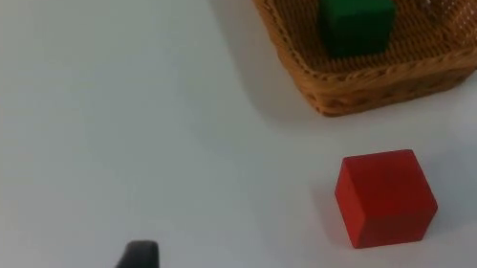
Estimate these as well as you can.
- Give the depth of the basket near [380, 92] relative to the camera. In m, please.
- About 0.478 meters.
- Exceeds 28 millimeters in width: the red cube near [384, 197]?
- yes
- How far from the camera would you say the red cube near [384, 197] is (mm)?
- The camera is 396 millimeters from the red cube near [384, 197].
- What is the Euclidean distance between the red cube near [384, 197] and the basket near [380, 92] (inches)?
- ~4.5 inches
